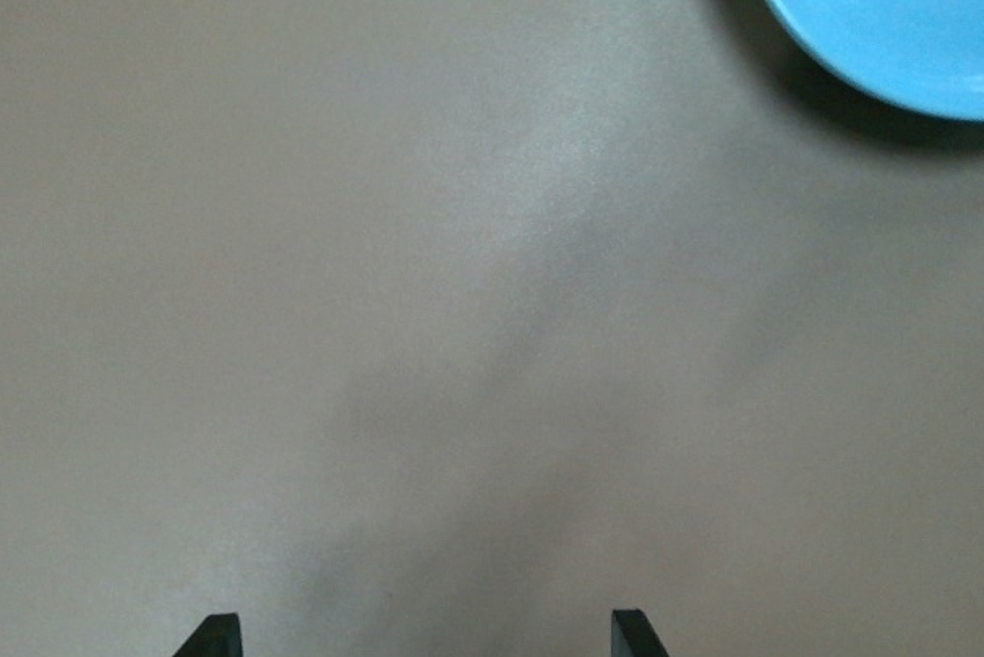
How far does the blue plate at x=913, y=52 sit to either side of the jaws? [centimetres] Just the number. Use signs: + is right. 17.9
How far does the hand have to reach forward to get level with the blue plate? [centimetres] Just the number. 9.0
For pointing straight at the blue plate, is the needed shift up or down in the camera frame? up
